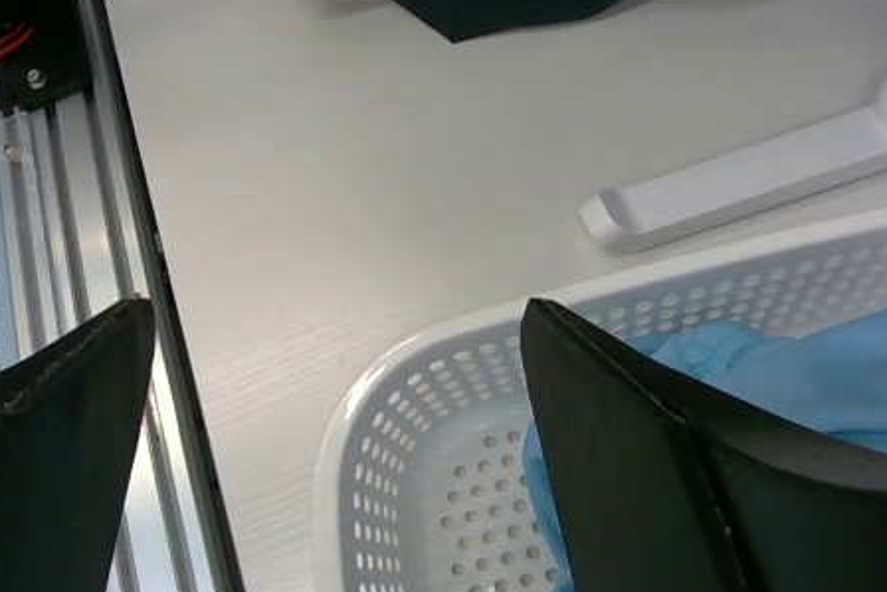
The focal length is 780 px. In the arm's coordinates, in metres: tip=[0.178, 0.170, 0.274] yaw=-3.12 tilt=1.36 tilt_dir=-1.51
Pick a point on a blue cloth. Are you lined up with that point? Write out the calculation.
Blue cloth: pixel (880, 383)
Going straight down, the gripper lands at: (444, 501)
Offset right in the picture ≈ 0.146 m
Offset up in the picture ≈ 0.012 m
Picture right, in the arm's axes = (cos(yaw), sin(yaw)) = (cos(-3.12), sin(-3.12)) = (-1.000, -0.022)
Picture up, in the arm's axes = (-sin(yaw), cos(yaw)) = (0.022, -1.000)
Move = offset right · picture right + offset up · picture up = 0.146 · (-1.000, -0.022) + 0.012 · (0.022, -1.000) = (-0.146, -0.015) m
Goal = tip + move = (0.178, 0.170) + (-0.146, -0.015) = (0.032, 0.155) m
Length of the move = √((-0.146)² + (-0.015)²) = 0.147 m
Lined up (within 0.02 m)? 0.147 ≥ 0.02, so no
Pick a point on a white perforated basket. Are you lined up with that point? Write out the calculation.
White perforated basket: pixel (436, 571)
Going straight down, the gripper lands at: (444, 501)
Offset right in the picture ≈ -0.006 m
Offset up in the picture ≈ -0.031 m
Picture right, in the arm's axes = (cos(yaw), sin(yaw)) = (cos(-3.12), sin(-3.12)) = (-1.000, -0.022)
Picture up, in the arm's axes = (-sin(yaw), cos(yaw)) = (0.022, -1.000)
Move = offset right · picture right + offset up · picture up = -0.006 · (-1.000, -0.022) + (-0.031) · (0.022, -1.000) = (0.005, 0.031) m
Goal = tip + move = (0.178, 0.170) + (0.005, 0.031) = (0.183, 0.201) m
Length of the move = √(0.005² + 0.031²) = 0.031 m
Lined up (within 0.02 m)? 0.031 ≥ 0.02, so no
